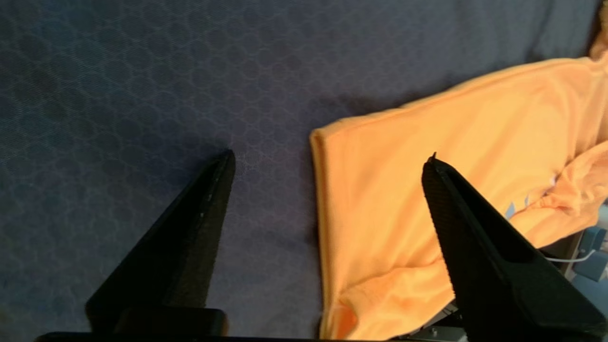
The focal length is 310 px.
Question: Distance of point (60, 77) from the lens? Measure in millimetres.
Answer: 91 mm.

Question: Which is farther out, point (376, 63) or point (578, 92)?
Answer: Point (578, 92).

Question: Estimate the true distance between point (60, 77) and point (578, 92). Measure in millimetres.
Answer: 469 mm.

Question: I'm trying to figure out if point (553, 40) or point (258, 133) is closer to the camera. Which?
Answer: Point (258, 133).

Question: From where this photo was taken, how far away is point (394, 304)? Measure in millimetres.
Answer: 220 mm.

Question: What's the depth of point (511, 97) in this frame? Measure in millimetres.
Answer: 262 mm.

